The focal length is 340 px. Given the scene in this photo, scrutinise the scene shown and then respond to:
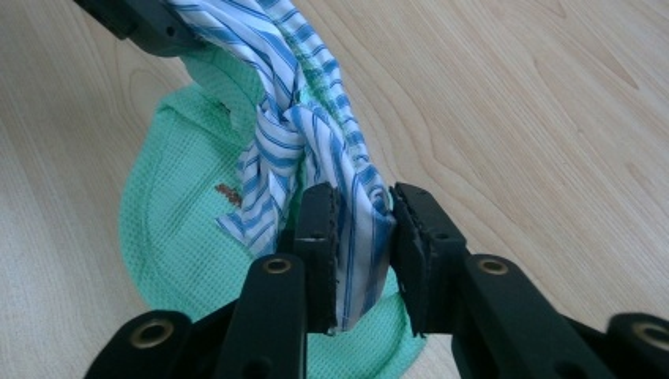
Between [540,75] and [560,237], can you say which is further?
[540,75]

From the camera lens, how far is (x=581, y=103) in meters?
0.230

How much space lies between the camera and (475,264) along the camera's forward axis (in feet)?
0.222

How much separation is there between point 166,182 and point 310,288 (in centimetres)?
14.4

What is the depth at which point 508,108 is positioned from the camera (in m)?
0.224

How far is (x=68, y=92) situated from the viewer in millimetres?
199

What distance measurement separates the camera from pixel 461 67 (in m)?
0.231

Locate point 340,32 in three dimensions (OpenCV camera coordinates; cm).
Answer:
(0.4, -10.6, 23.1)

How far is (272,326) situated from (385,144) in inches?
6.57

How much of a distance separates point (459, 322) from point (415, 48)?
206mm

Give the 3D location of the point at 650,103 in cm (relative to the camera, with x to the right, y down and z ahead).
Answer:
(21.9, -5.9, 23.6)

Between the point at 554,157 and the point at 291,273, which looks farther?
the point at 554,157

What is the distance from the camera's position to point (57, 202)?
17.9cm

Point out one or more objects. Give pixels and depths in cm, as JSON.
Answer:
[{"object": "green cloth", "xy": [180, 229], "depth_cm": 17.8}, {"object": "striped cloth", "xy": [308, 125], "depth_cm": 9.0}]

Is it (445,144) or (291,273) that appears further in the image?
(445,144)

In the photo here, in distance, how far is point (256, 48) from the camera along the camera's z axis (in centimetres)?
9.2

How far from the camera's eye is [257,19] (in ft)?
0.306

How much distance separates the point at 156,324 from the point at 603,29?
1.101 feet
